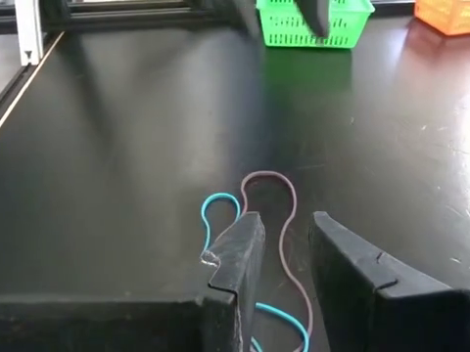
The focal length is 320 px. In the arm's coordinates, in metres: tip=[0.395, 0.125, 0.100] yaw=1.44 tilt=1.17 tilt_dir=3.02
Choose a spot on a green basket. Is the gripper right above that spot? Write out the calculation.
Green basket: at (286, 29)
Spot straight below the gripper: (282, 341)
Gap right in the picture ≈ 0.023 m
Gap up in the picture ≈ 0.378 m
Picture right, in the arm's axes = (cos(yaw), sin(yaw)) = (cos(1.44), sin(1.44)) = (0.130, 0.991)
Picture up, in the arm's axes = (-sin(yaw), cos(yaw)) = (-0.991, 0.130)
Move = gap right × picture right + gap up × picture up = 0.023 × (0.130, 0.991) + 0.378 × (-0.991, 0.130) = (-0.372, 0.072) m
Target = tip + move = (0.395, 0.125) + (-0.372, 0.072) = (0.023, 0.197) m
Distance to move = √((-0.372)² + 0.072²) = 0.379 m
Lined up (within 0.02 m)? 0.379 ≥ 0.02, so no
